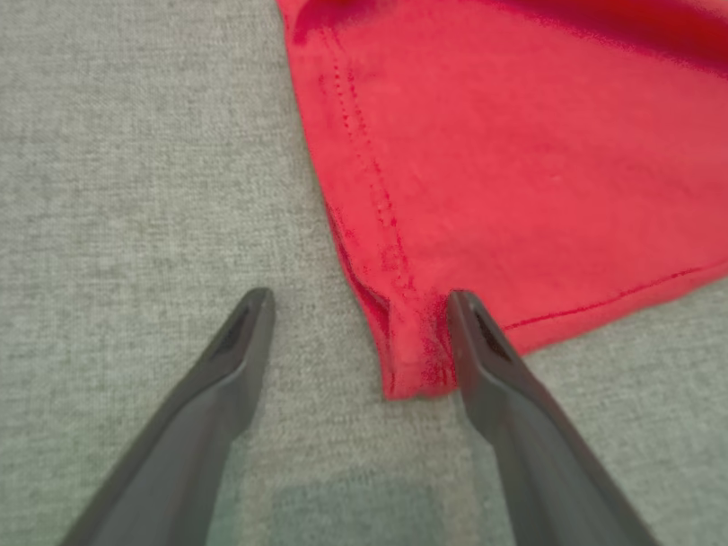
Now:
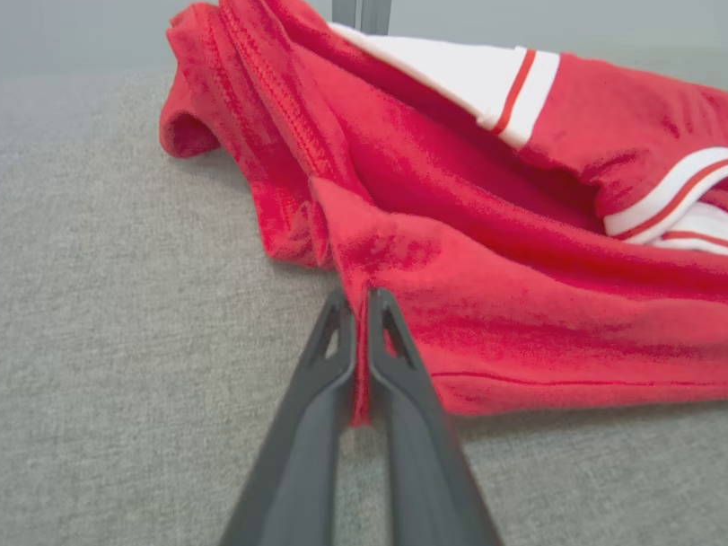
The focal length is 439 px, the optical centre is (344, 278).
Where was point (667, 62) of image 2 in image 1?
out of view
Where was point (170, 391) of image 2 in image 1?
[158, 103]
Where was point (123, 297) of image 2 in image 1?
[101, 3]
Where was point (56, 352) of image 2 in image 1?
[19, 53]
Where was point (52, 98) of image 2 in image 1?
out of view
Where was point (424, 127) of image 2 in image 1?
out of view
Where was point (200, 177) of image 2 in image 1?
out of view
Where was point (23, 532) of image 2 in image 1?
out of view
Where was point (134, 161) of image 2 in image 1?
out of view
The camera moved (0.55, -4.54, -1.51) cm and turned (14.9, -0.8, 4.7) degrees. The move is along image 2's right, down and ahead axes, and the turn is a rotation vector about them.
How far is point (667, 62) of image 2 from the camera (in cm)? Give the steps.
In image 1: out of view, so can't triangulate
Estimated depth ≈ 33.1 cm
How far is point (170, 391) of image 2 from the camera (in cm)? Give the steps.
In image 1: (158, 103)
Lens distortion: small
Without the rotation = (158, 103) rotated by (-14.9, 0.8, -4.7) degrees = (168, 240)
Shift in y = 240 - 391 = -151 px
Pixels from centre = 240 - 278 = -38 px
Depth = (focal length · move down - pixels from centre · move ahead) / shift = (439 · (-4.54) - (-38) · (-1.51)) / (-151) = (-1993.06 - 57.38) / (-151) = -2050.44 / (-151) = 13.6 cm
